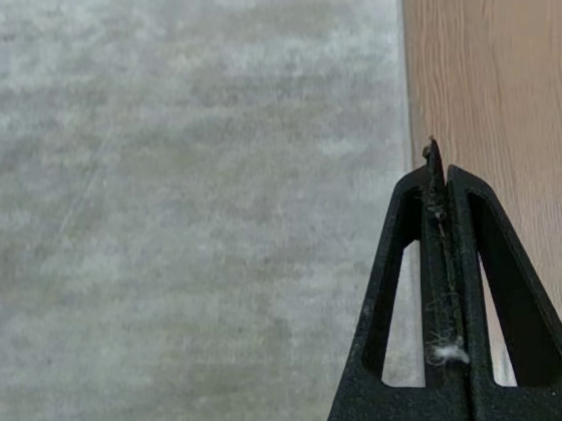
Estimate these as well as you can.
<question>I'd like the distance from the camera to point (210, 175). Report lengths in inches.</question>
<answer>36.3</answer>
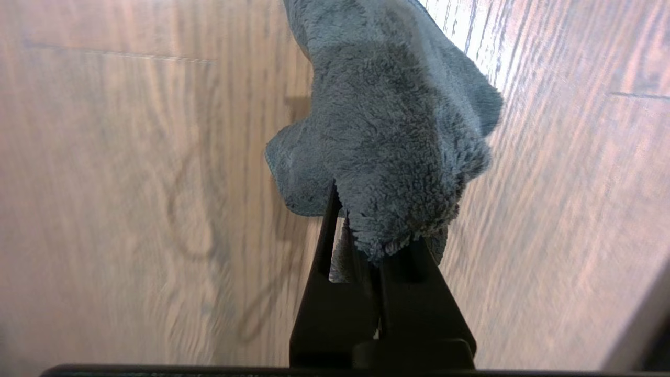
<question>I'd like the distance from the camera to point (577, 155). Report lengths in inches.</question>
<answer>9.1</answer>
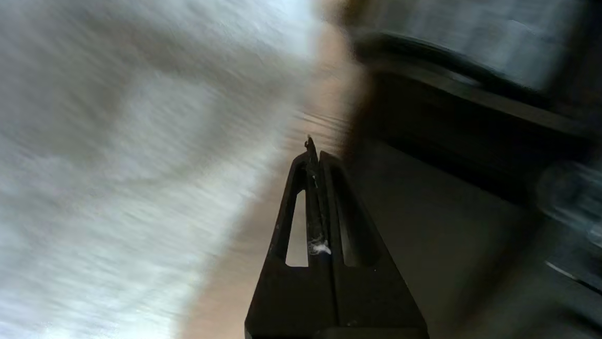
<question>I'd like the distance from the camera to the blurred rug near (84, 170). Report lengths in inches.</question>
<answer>5.2</answer>
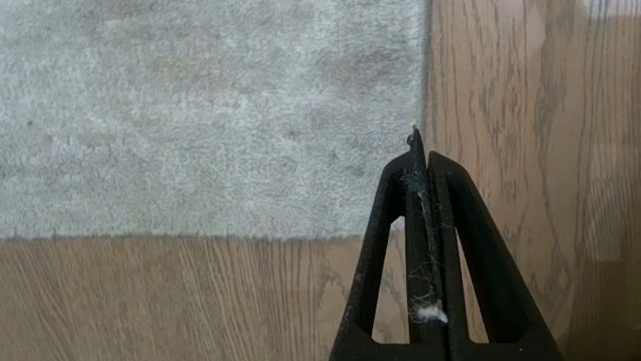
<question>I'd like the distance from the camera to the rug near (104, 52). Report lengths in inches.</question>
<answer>18.8</answer>
